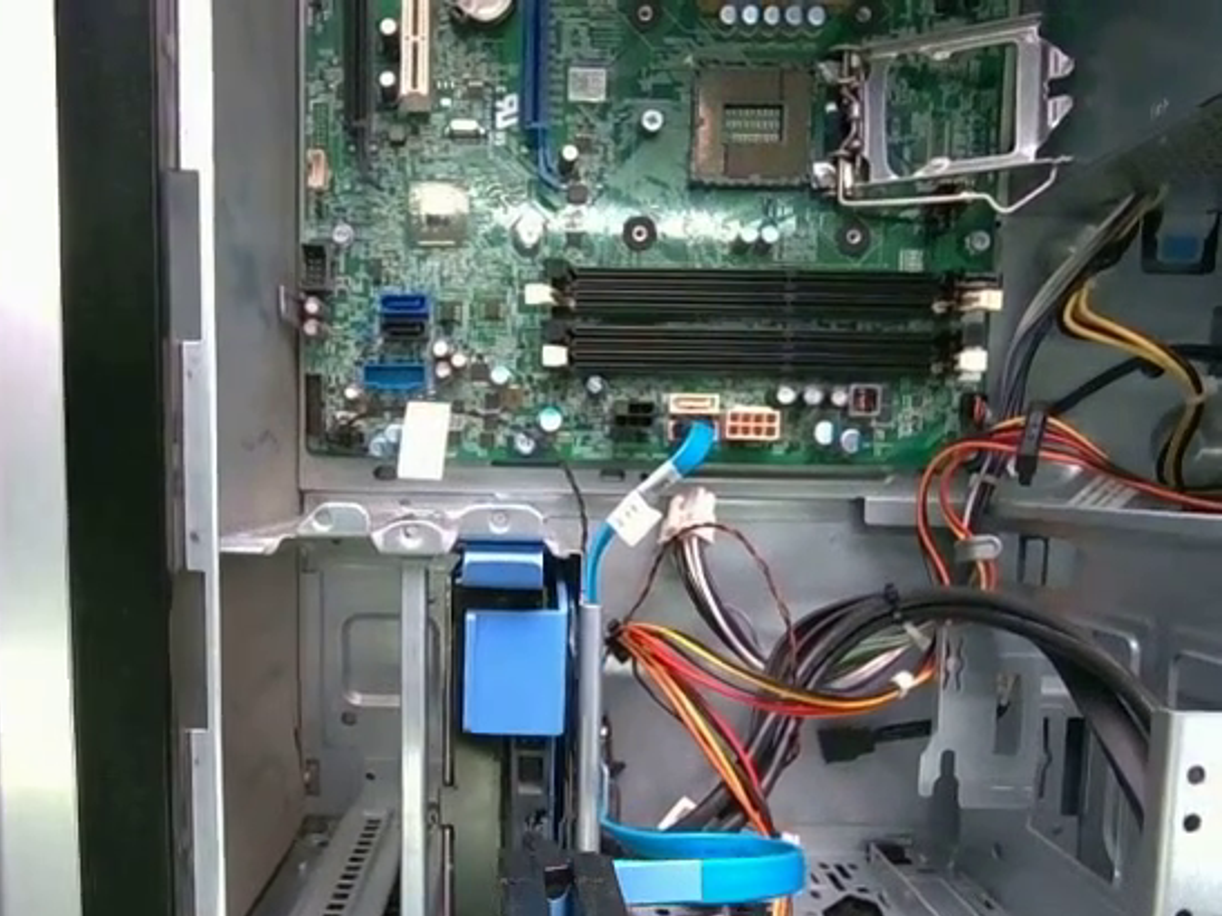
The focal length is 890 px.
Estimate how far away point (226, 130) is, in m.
0.25
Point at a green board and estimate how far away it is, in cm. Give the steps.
Location: (465, 251)
Endpoints: (302, 224), (990, 235)
Span in the image = √((990 − 302)² + (235 − 224)²) = 688 px
Actual span ≈ 24.5 cm
Distance from the camera = focal length × actual span ÷ span in the image = 890 × 24.5 ÷ 688 = 31.7 cm
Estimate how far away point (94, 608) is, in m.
0.17
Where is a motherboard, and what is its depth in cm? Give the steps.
Location: (584, 240)
Endpoints: (303, 227), (993, 235)
Span in the image = √((993 − 303)² + (235 − 227)²) = 690 px
Actual span ≈ 24.6 cm
Distance from the camera = focal length × actual span ÷ span in the image = 890 × 24.6 ÷ 690 = 31.7 cm
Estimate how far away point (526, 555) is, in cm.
18.2
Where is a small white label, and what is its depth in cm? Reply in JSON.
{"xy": [430, 418], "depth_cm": 26.5}
